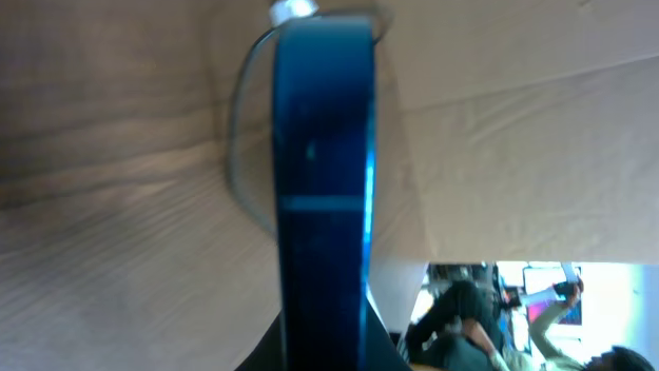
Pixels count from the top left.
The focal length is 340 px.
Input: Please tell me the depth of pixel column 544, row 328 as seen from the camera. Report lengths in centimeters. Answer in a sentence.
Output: In this image, the depth of pixel column 544, row 328 is roughly 196.8 cm.
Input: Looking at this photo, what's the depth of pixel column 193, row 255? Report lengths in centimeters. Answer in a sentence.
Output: Pixel column 193, row 255 is at a depth of 26.3 cm.
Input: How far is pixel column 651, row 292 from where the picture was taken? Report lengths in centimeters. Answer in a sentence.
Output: Looking through the camera, pixel column 651, row 292 is about 279.5 cm away.
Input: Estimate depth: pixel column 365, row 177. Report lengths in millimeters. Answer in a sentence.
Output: From the lens, pixel column 365, row 177 is about 51 mm away.
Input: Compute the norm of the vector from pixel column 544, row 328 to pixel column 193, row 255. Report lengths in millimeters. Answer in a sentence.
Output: Going straight from pixel column 544, row 328 to pixel column 193, row 255 covers 2316 mm.
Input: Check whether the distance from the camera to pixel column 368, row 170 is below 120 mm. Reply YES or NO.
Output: YES
